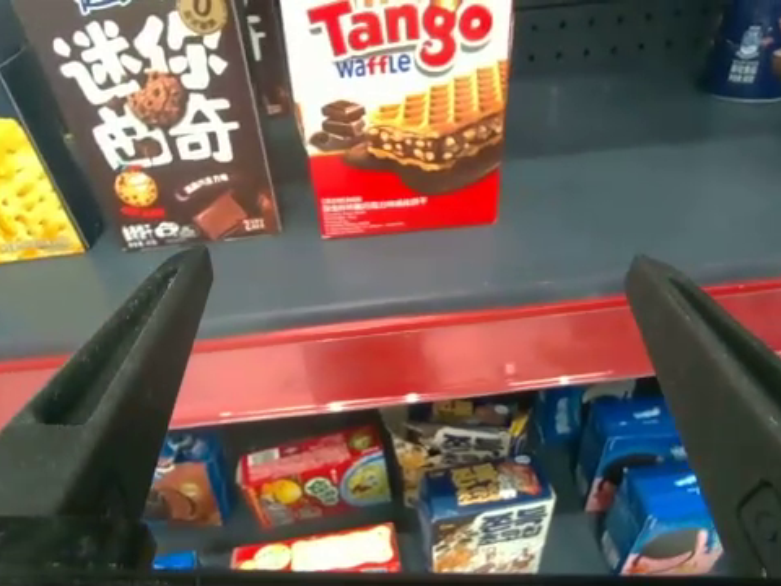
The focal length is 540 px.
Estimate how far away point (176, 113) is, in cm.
25.3
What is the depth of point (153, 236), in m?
0.296
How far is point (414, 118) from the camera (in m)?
0.255
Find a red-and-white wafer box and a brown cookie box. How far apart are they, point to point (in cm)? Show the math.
Red-and-white wafer box: at (407, 106), depth ≈ 25.2 cm
Brown cookie box: at (155, 121), depth ≈ 25.4 cm
Difference in the image plane ≈ 12.0 cm
Depth difference = 25.4 - 25.2 = 0.2 cm
Straight-line distance = sqrt(difference in the image plane^2 + depth difference^2) = sqrt(12.0^2 + 0.2^2) = 12.0 cm
